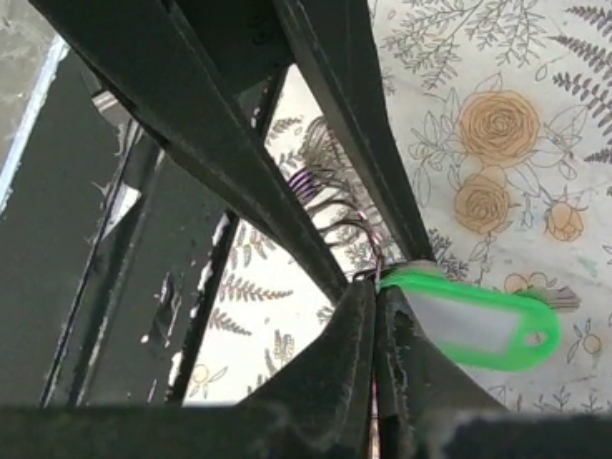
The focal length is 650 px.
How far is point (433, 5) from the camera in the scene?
33.6cm

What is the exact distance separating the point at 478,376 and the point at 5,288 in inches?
9.44

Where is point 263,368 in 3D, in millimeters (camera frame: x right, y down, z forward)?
(-19, 66, 314)

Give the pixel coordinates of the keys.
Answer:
(483, 321)

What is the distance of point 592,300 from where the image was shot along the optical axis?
0.287 metres

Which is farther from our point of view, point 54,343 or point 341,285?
point 54,343

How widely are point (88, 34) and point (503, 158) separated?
0.759ft

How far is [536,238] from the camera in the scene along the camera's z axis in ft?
0.979

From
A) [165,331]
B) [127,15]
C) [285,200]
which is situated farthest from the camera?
[165,331]

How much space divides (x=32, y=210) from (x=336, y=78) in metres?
0.261

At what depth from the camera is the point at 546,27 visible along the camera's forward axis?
0.320 m

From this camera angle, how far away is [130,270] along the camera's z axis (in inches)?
13.34

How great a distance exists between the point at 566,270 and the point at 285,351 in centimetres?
13.8

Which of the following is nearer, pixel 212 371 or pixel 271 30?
pixel 271 30

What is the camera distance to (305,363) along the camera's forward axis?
98 millimetres

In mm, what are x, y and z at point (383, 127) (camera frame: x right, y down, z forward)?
(18, -24, 149)

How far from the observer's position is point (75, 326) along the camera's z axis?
337 mm

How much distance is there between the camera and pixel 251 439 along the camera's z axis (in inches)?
1.34
